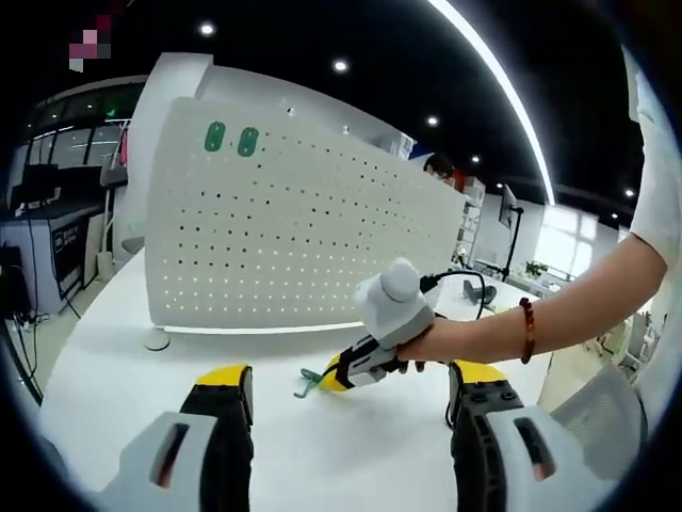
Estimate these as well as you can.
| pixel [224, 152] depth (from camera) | 0.26 m |
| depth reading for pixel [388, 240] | 0.46 m |
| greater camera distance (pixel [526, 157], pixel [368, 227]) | pixel [526, 157] |
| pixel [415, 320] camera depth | 0.20 m |
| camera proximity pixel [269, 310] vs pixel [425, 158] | pixel [269, 310] |
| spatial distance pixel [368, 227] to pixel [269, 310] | 0.24 m |
